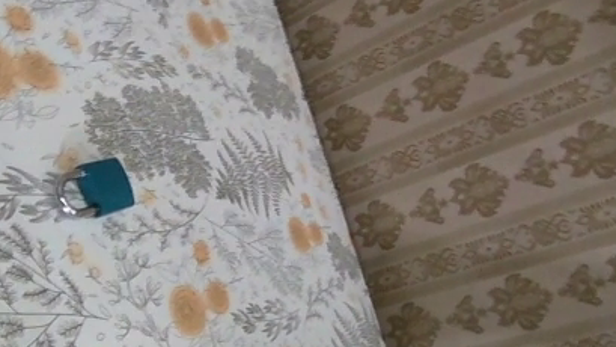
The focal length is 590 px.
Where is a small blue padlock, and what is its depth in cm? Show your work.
Position in the image: (104, 184)
Endpoints: (85, 163), (100, 215)
Size in pixels = sqrt((100 - 85)^2 + (215 - 163)^2) = 54 px
True size ≈ 3.7 cm
Distance from the camera = focal length * true size / size in pixels = 590 * 3.7 / 54 = 40.4 cm
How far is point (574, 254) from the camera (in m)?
0.664
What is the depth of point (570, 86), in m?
0.671
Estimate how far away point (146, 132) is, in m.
0.479
